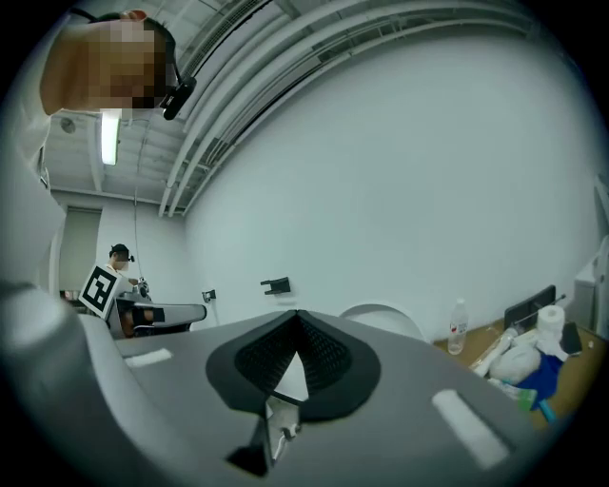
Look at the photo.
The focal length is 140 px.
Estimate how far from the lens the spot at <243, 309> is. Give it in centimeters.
I'd say 114.5 cm.

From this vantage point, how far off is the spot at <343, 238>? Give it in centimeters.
69.3 cm, roughly.

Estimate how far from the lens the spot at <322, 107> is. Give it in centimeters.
I'd estimate 78.9 cm.

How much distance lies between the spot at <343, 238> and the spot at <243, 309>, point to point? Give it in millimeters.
Roughly 1055 mm.

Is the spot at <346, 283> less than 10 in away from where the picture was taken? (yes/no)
No

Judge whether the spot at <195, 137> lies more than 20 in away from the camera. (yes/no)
Yes

